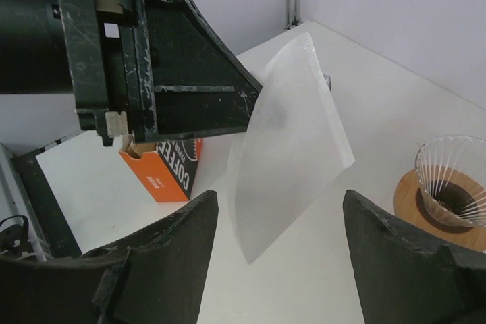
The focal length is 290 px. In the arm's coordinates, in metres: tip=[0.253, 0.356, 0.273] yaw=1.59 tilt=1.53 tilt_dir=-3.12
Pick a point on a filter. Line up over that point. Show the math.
Filter: at (289, 148)
Going straight down, the gripper lands at: (283, 230)
Gap right in the picture ≈ 0.005 m
Gap up in the picture ≈ 0.037 m
Picture right, in the arm's axes = (cos(yaw), sin(yaw)) = (cos(1.59), sin(1.59)) = (-0.019, 1.000)
Picture up, in the arm's axes = (-sin(yaw), cos(yaw)) = (-1.000, -0.019)
Move = gap right * picture right + gap up * picture up = 0.005 * (-0.019, 1.000) + 0.037 * (-1.000, -0.019) = (-0.037, 0.004) m
New position = tip + move = (0.253, 0.356) + (-0.037, 0.004) = (0.216, 0.360) m
Distance to move = sqrt((-0.037)^2 + 0.004^2) = 0.037 m
Lined up already (within 0.02 m)? 0.037 >= 0.02, so no
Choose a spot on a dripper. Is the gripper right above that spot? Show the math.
Dripper: at (476, 179)
Going straight down, the gripper lands at: (283, 230)
Gap right in the picture ≈ 0.180 m
Gap up in the picture ≈ 0.075 m
Picture right, in the arm's axes = (cos(yaw), sin(yaw)) = (cos(1.59), sin(1.59)) = (-0.019, 1.000)
Picture up, in the arm's axes = (-sin(yaw), cos(yaw)) = (-1.000, -0.019)
Move = gap right * picture right + gap up * picture up = 0.180 * (-0.019, 1.000) + 0.075 * (-1.000, -0.019) = (-0.078, 0.179) m
New position = tip + move = (0.253, 0.356) + (-0.078, 0.179) = (0.175, 0.535) m
Distance to move = sqrt((-0.078)^2 + 0.179^2) = 0.195 m
Lined up (within 0.02 m)? 0.195 >= 0.02, so no
